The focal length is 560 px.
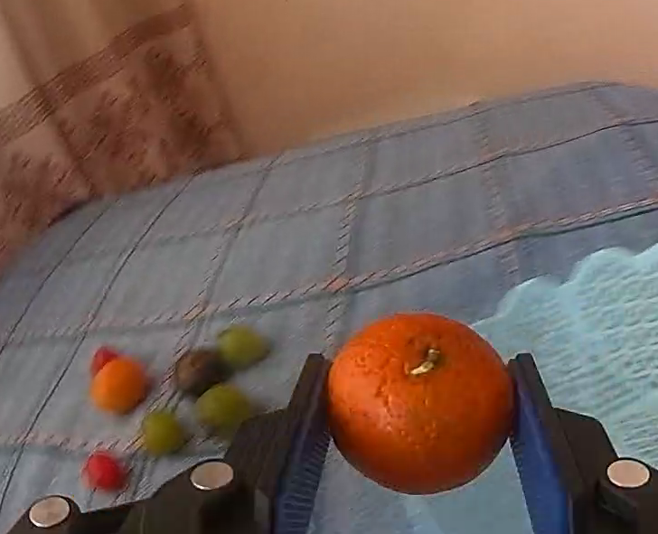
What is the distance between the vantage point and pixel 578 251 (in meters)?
0.339

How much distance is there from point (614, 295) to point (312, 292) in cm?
22.7

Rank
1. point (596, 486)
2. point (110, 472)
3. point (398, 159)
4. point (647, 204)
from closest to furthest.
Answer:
1. point (596, 486)
2. point (110, 472)
3. point (647, 204)
4. point (398, 159)

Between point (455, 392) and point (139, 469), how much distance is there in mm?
299

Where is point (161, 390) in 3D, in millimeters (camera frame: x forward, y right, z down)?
(386, -124, 90)

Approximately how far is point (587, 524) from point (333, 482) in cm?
23.2

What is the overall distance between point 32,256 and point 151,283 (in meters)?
0.281

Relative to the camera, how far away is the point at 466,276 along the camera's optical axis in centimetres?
36.3

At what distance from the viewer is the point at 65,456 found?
358mm

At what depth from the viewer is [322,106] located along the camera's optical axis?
4.208 feet

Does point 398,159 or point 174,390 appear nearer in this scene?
point 174,390

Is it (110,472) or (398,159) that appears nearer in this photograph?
(110,472)

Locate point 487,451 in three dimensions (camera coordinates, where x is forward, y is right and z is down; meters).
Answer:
(0.097, 0.029, 0.035)

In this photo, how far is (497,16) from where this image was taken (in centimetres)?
107.1

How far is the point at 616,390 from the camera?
0.240 meters

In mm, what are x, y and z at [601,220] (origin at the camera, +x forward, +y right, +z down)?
(353, 189, -31)

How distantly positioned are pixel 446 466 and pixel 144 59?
1.241 metres

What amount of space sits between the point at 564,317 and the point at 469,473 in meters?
0.175

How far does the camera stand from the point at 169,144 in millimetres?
1193

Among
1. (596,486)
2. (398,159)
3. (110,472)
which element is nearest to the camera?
(596,486)

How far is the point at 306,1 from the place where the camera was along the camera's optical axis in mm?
1132

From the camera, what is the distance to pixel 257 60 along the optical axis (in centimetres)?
123.9

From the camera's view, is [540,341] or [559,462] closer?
[559,462]
